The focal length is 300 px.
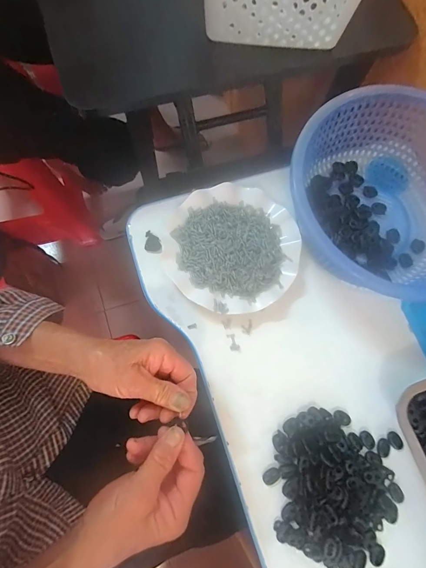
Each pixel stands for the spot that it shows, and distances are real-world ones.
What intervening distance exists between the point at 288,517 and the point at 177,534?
0.539ft

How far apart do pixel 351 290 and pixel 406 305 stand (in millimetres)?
83

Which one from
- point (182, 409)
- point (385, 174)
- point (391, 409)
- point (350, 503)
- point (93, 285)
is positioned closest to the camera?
point (182, 409)

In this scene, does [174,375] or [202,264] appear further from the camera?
[202,264]

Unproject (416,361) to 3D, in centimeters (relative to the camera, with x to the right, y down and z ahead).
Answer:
(27.3, 10.4, 40.5)

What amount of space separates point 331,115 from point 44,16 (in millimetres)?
555

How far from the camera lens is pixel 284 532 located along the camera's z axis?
343 millimetres

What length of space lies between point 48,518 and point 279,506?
27.1 centimetres

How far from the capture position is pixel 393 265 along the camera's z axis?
43.5 cm

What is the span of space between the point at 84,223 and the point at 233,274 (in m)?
0.798

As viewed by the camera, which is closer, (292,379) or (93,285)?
(292,379)

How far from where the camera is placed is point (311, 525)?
34.3 cm

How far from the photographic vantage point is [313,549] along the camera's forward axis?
33.6 cm

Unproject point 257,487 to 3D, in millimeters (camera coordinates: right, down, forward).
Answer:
(54, 243, 360)

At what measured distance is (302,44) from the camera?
39.7cm

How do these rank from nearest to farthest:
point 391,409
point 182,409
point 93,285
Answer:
point 182,409, point 391,409, point 93,285

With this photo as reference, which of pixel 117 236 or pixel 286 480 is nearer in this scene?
pixel 286 480

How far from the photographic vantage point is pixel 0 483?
0.961ft

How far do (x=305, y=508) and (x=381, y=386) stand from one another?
0.177 metres

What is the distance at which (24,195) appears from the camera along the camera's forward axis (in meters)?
1.026

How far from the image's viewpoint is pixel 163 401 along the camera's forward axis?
29.3cm

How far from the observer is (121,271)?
1043 mm

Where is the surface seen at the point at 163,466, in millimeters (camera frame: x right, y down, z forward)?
(-43, 160, 265)
